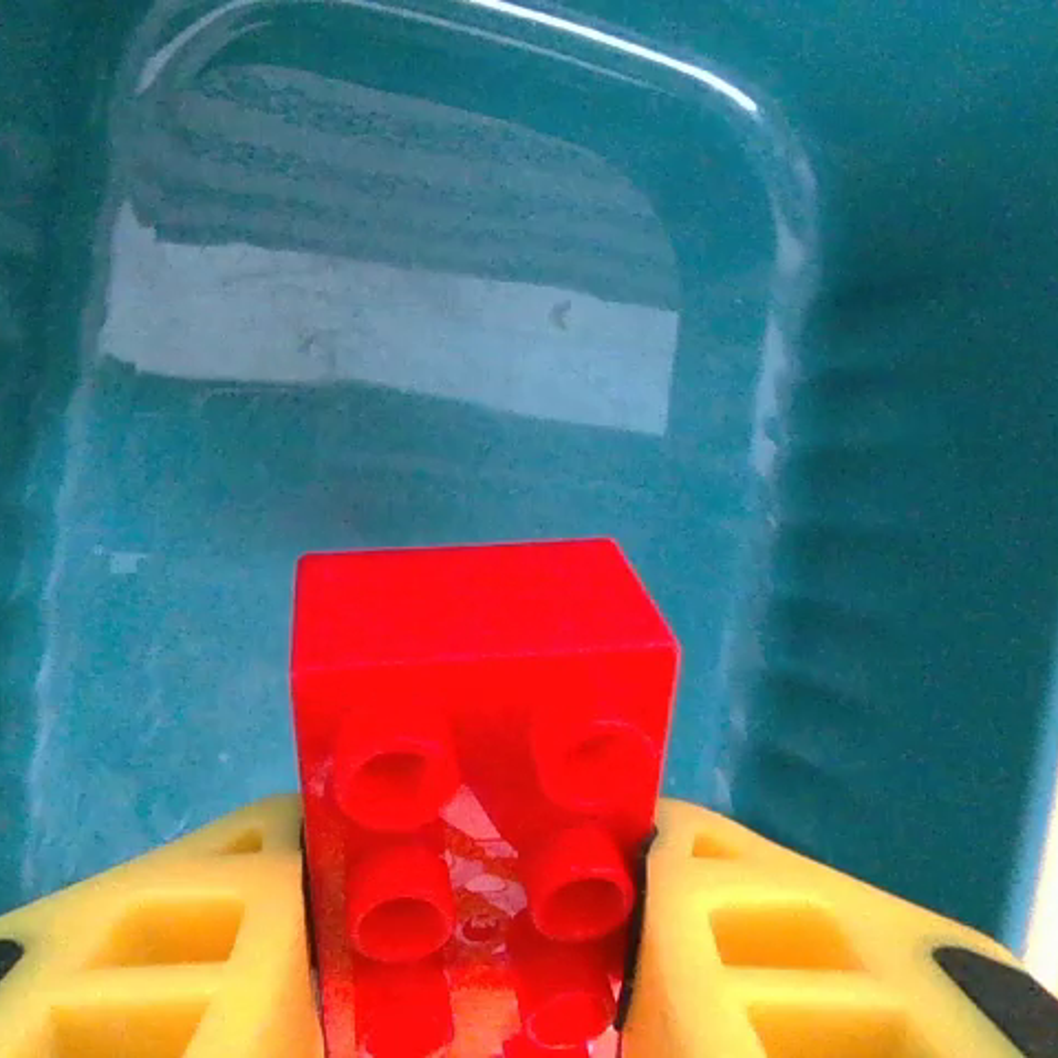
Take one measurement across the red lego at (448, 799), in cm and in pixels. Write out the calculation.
Actual size ≈ 3.1 cm
Endpoints: (303, 799), (657, 799)
Size in pixels = 657 - 303 = 354 px
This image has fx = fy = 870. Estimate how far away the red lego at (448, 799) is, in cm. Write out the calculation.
Depth = focal length × actual size / size in pixels = 870 × 3.1 / 354 = 7.6 cm
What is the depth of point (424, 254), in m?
0.161
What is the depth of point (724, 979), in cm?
5.9
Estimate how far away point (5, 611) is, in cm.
13.4
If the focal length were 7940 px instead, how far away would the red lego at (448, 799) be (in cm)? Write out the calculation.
Depth = focal length × actual size / size in pixels = 7940 × 3.1 / 354 = 69.5 cm
